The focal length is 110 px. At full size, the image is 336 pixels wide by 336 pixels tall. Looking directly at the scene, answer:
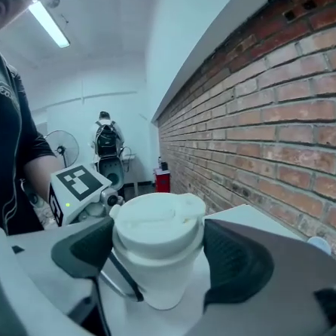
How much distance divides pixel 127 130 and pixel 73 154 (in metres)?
1.304

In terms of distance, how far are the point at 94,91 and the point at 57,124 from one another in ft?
3.780

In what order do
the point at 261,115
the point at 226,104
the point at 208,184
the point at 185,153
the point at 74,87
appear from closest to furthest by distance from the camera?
the point at 261,115, the point at 226,104, the point at 208,184, the point at 185,153, the point at 74,87

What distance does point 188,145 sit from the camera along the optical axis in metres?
0.917

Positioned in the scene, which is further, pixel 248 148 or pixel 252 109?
pixel 248 148

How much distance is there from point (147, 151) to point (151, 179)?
0.651 meters

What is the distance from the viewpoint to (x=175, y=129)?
121.4cm

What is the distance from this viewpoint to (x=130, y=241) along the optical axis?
6.5 centimetres

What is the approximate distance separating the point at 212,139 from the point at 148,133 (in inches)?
75.11

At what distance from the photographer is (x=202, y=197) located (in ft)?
2.581

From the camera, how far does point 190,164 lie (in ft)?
3.067

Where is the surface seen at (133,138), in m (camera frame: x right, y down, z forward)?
(-0.721, -0.609, 2.274)

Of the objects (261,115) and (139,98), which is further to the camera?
(139,98)

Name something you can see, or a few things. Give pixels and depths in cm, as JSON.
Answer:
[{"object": "lid", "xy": [157, 225], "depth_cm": 7.5}]

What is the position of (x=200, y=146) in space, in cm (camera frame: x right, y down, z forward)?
(21.8, -14.0, 73.4)

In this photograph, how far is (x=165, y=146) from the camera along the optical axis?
1.721 metres

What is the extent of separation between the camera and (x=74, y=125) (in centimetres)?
187.6

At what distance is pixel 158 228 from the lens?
0.073 m
